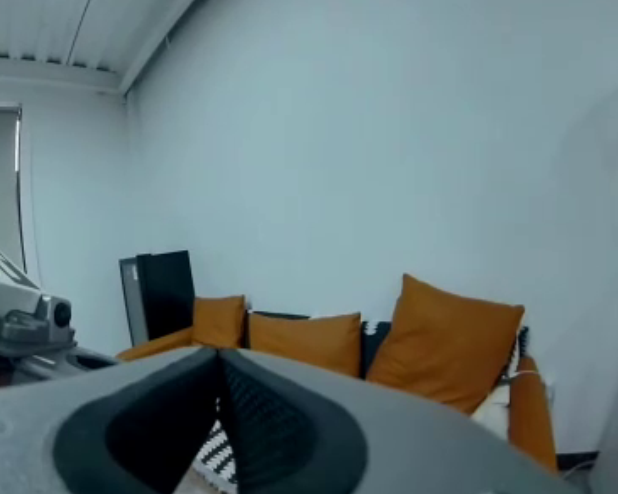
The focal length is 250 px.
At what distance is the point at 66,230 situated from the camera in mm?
1384

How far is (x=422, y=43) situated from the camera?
0.81 meters

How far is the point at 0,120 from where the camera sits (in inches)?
36.09

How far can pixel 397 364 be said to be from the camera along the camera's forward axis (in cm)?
84.5

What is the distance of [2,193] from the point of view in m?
1.00

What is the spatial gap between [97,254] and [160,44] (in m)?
1.93

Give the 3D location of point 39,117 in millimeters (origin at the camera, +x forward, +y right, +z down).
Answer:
(1147, -2128, -1081)

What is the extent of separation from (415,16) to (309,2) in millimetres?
523

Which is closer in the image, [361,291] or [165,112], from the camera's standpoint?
[361,291]

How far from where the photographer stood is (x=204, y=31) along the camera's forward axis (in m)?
1.28

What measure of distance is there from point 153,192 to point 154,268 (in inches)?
29.74

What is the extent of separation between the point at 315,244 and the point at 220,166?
73.9 cm

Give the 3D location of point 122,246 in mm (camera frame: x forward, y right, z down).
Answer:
(1783, -1564, 22)

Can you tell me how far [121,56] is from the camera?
1482mm

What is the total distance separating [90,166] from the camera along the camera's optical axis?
155.2 centimetres

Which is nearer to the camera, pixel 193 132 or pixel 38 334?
pixel 38 334

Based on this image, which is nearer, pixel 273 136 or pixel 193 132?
pixel 273 136

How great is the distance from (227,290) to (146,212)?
1.13 metres

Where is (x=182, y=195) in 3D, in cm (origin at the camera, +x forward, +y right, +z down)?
(160.6, -87.5, -36.3)

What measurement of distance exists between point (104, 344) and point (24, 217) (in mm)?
1235

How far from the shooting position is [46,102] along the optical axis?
1.18 meters
